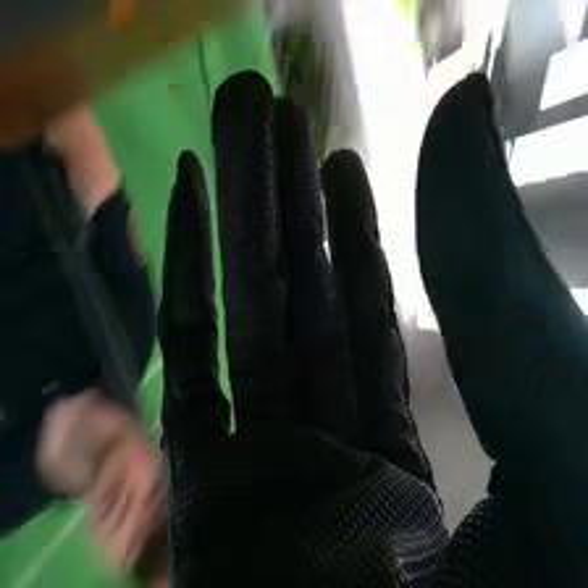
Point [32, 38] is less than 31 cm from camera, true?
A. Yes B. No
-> A
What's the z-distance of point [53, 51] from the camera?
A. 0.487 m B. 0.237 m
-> B
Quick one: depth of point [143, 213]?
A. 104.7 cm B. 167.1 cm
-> A
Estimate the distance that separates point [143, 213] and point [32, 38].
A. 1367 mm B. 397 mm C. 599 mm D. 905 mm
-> D
